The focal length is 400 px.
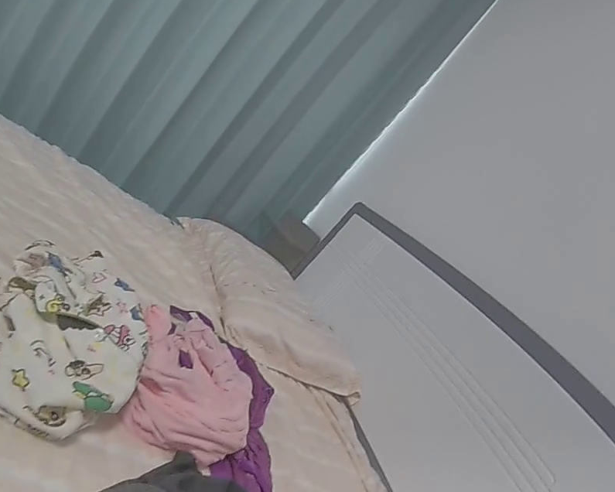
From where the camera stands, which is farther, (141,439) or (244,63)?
(244,63)

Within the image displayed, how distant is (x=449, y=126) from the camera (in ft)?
4.857

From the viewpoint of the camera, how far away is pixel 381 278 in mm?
1209

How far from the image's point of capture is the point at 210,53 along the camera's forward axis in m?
1.470

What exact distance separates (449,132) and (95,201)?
46.72 inches

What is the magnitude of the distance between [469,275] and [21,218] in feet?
3.324

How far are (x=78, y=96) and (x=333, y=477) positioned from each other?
151.8cm

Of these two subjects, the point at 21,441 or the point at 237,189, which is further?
the point at 237,189

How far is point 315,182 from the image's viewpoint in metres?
1.846

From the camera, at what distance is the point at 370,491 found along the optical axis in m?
0.737

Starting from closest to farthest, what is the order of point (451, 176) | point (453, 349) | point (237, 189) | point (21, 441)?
point (21, 441), point (453, 349), point (451, 176), point (237, 189)

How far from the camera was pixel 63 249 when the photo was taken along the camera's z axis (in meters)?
0.625

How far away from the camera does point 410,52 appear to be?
173.6cm

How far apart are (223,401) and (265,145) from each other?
1.366 meters

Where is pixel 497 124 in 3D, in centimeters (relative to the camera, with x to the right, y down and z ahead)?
(61.4, -39.4, 129.8)

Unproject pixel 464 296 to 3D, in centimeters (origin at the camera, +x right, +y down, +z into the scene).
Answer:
(37.9, 10.9, 97.2)

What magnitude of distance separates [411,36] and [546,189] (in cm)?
102.3

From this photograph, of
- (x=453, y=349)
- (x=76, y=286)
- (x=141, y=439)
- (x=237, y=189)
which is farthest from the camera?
(x=237, y=189)

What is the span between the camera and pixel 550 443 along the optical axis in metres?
0.633

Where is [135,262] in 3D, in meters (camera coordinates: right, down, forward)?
(-0.361, 0.027, 0.805)

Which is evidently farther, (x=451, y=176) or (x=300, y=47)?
(x=300, y=47)

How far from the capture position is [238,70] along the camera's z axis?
1536 mm

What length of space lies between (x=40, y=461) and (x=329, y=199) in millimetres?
1621
